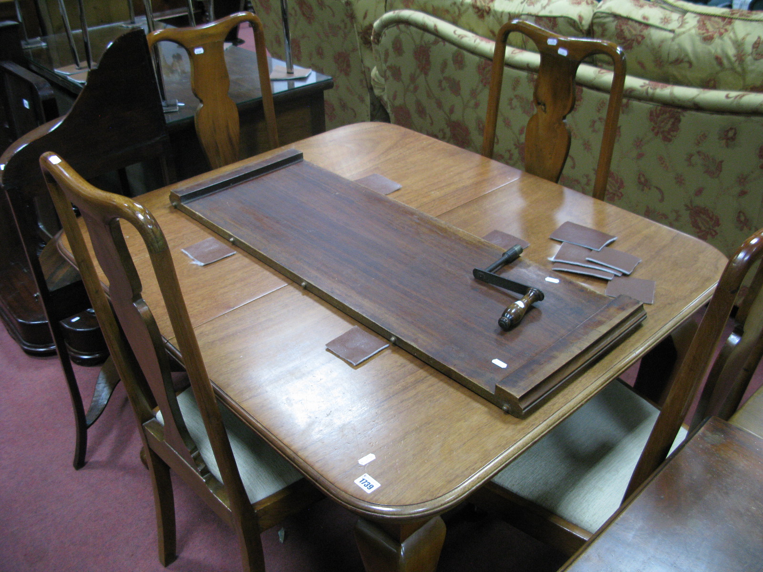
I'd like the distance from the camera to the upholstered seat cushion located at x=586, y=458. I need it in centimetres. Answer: 196.6
